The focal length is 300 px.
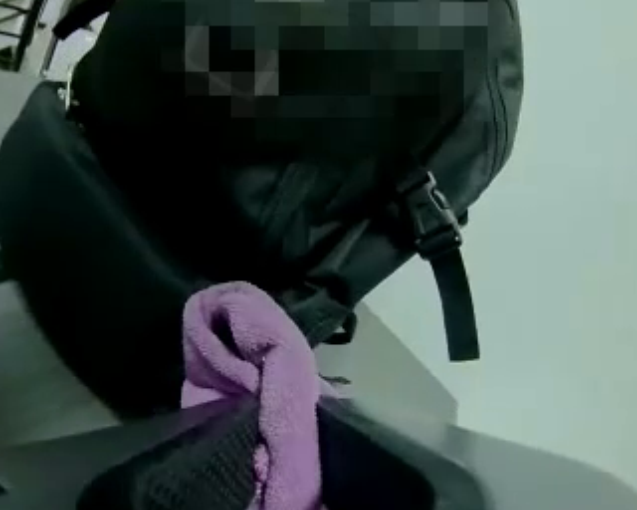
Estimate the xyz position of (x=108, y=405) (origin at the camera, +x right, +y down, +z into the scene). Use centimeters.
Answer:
(-18.2, 13.5, 21.1)

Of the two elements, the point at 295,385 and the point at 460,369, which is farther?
the point at 460,369

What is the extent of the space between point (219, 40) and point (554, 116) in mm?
673

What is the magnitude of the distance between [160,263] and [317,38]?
156mm

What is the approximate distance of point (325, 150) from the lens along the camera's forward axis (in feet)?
0.538

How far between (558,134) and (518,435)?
66.4 centimetres

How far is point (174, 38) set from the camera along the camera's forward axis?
12.7cm

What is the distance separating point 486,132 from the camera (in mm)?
211

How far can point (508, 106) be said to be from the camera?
20.9 centimetres

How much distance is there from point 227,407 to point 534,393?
0.758 meters

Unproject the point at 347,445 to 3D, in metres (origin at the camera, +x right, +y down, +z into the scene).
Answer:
(0.010, 0.058, 0.082)

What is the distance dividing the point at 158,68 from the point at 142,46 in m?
0.019

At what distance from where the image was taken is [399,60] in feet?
0.481

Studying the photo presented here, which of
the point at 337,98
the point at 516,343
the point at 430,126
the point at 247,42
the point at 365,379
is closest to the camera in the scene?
the point at 247,42

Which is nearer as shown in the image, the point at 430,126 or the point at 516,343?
the point at 430,126

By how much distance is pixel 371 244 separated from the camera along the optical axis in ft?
0.739

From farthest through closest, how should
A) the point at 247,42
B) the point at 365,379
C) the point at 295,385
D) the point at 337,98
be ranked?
the point at 365,379 > the point at 337,98 > the point at 247,42 > the point at 295,385

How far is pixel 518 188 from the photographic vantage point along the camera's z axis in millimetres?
554

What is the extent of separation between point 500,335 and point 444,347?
0.125 m

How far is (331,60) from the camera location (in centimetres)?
13.5

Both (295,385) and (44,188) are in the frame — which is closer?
(295,385)

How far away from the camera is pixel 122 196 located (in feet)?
0.574

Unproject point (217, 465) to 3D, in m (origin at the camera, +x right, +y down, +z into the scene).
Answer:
(-0.028, 0.061, 0.073)
